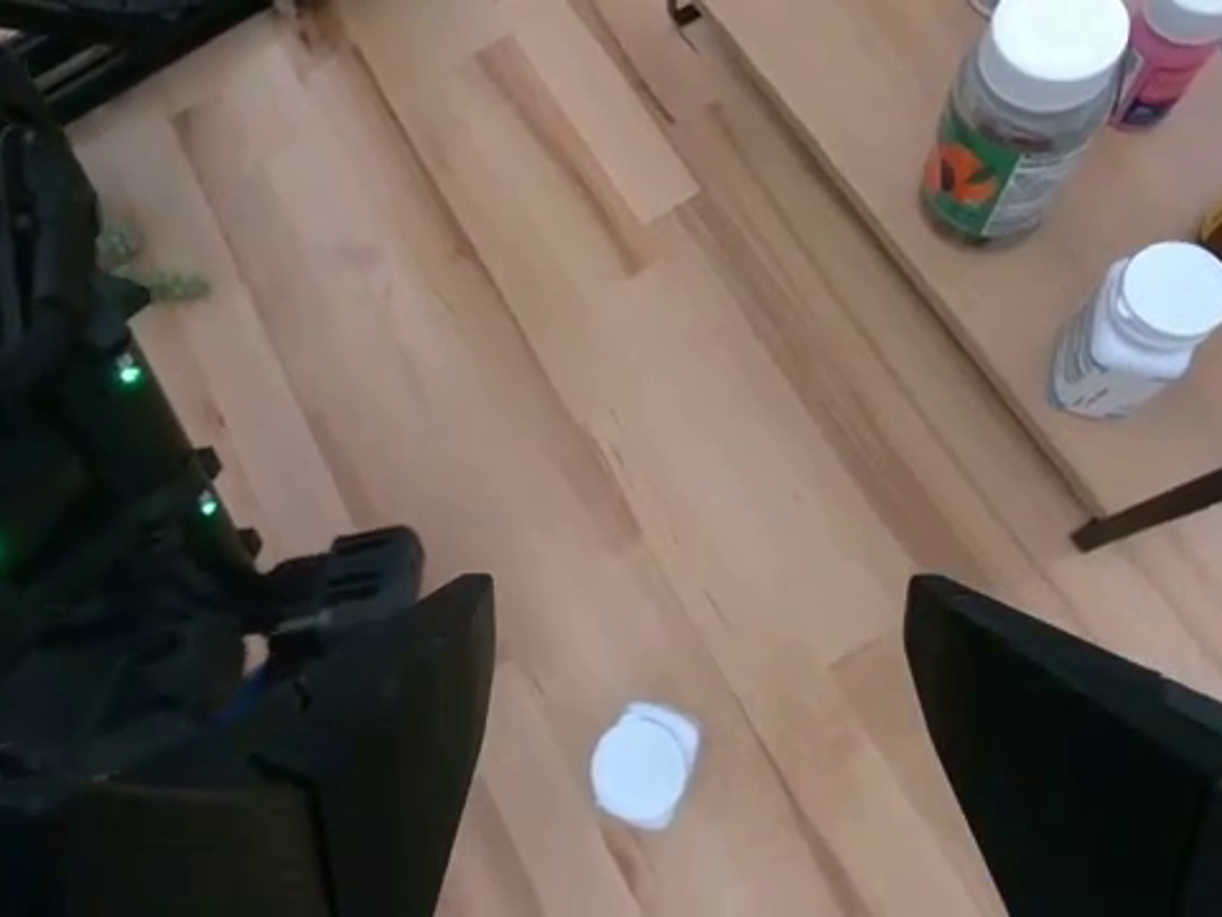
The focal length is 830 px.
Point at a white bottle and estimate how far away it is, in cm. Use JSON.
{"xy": [1162, 301], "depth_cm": 31.0}
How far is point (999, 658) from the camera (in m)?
0.084
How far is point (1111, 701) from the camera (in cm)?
7.0
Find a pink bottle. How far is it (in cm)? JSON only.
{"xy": [1162, 49], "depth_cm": 37.0}
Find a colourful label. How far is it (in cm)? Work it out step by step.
Position in the image: (991, 182)
Edge pixels: (928, 162), (1049, 201)
Span in pixels = √((1049 − 928)² + (201 − 162)²) = 127 px
Real span ≈ 5.6 cm
Depth = focal length × real span / span in pixels = 830 × 5.6 / 127 = 36.6 cm
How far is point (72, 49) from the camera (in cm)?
56.8
